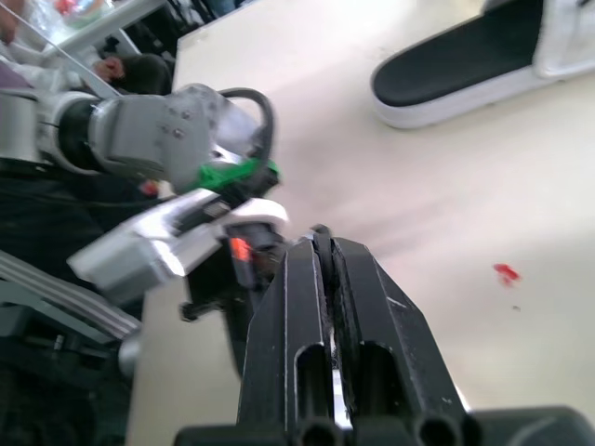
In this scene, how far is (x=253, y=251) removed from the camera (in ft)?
0.616

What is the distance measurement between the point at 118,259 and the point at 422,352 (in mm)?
106

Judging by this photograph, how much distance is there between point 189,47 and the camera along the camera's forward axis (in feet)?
1.946

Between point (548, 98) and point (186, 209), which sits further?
point (548, 98)

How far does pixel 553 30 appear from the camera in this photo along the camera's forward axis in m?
0.223

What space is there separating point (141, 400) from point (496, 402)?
222 mm

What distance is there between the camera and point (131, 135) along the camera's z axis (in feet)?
0.787

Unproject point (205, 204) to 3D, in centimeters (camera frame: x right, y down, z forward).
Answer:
(-4.1, -0.9, 16.0)

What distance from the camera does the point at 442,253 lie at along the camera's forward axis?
0.226m

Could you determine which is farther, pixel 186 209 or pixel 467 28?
pixel 467 28

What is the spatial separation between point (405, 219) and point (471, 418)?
0.208 m

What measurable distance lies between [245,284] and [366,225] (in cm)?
11.5

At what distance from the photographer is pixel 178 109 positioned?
0.224 metres

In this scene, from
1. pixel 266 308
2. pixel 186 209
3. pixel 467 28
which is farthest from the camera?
pixel 467 28

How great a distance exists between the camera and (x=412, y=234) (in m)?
0.241

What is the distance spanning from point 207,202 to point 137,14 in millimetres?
1099

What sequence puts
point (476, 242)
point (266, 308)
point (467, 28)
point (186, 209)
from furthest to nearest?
point (467, 28)
point (476, 242)
point (186, 209)
point (266, 308)

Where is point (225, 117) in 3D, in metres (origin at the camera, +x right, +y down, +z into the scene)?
(-0.047, -0.069, 0.233)

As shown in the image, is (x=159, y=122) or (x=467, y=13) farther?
(x=467, y=13)

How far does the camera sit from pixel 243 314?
187 mm

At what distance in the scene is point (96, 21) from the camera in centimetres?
99.7

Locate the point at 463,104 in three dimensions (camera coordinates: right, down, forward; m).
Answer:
(0.121, -0.088, 0.263)

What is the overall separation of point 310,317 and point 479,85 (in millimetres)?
259
